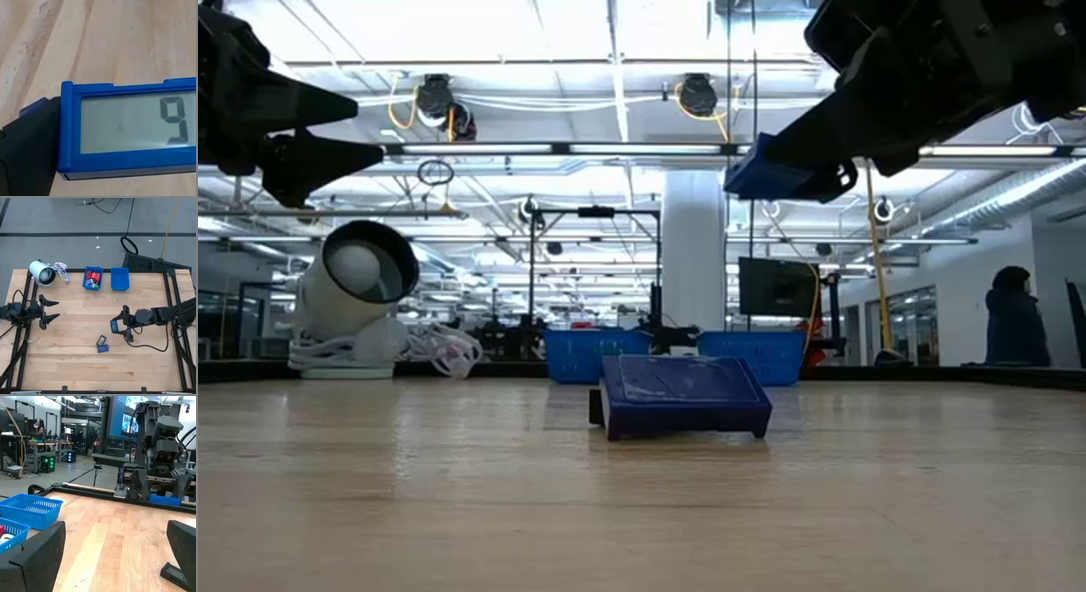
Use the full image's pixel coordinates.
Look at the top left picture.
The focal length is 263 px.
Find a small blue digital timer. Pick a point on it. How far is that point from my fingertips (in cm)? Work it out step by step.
Where the fingertips would meet: at (140, 105), depth ≈ 10.9 cm
Small blue digital timer: at (139, 123), depth ≈ 9.4 cm
Forward = object depth - fingertip depth = 9.4 - 10.9 = -1.5 cm
Right of the fingertips ≈ -0.1 cm
Down from the fingertips ≈ 0.4 cm
Straight-line distance = √(forward² + right² + down²) = √((-1.5)² + (-0.1)² + 0.4²) = 1.6 cm
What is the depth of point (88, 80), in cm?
30.2
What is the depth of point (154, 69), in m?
0.31
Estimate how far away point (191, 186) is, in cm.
21.9
